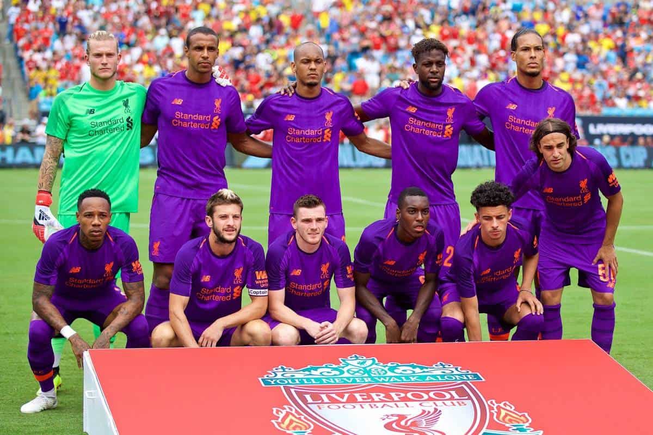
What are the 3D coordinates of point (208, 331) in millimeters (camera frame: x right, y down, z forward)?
(-762, 736, 6562)

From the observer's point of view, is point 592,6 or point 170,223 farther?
point 592,6

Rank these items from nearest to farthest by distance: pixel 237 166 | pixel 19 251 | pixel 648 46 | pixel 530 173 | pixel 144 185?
pixel 530 173 < pixel 19 251 < pixel 144 185 < pixel 237 166 < pixel 648 46

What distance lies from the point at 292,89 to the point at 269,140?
15113mm

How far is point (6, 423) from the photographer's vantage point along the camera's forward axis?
6004 millimetres

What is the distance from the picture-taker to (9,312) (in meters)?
9.06

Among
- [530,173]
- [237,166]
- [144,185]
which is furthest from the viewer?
[237,166]

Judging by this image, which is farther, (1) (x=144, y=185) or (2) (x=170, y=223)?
(1) (x=144, y=185)

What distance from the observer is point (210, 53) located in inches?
284

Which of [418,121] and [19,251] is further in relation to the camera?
[19,251]

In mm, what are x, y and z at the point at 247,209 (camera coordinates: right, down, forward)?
(-1255, -121, 16078)

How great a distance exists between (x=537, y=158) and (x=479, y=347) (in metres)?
1.64

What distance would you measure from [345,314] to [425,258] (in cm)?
78

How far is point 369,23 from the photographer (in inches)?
1166

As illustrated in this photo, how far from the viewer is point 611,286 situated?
7.21 m

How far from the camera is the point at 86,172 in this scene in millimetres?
7215

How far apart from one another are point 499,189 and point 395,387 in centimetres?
180

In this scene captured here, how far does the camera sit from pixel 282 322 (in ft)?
22.2

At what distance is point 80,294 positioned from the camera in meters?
6.62

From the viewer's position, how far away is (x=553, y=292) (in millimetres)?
7219

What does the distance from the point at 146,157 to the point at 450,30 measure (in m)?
11.6

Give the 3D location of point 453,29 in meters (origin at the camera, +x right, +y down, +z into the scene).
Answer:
(3.77, -5.58, 30.06)

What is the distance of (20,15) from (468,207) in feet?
53.1
